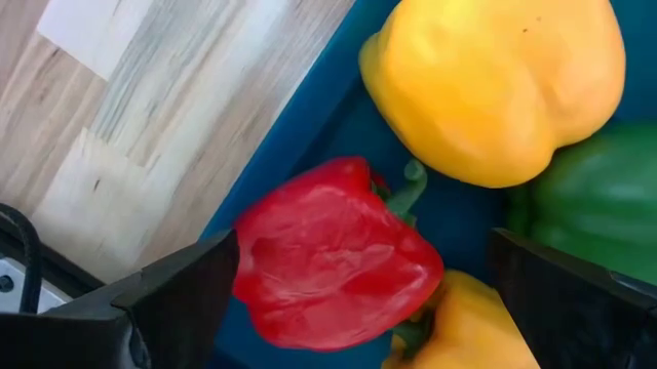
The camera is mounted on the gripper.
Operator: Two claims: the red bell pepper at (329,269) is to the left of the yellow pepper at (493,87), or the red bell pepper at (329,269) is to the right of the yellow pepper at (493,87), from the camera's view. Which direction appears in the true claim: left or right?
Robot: left
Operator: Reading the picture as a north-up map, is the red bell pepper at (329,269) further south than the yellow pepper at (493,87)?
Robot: yes
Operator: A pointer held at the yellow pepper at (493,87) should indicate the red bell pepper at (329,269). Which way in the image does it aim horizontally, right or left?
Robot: left
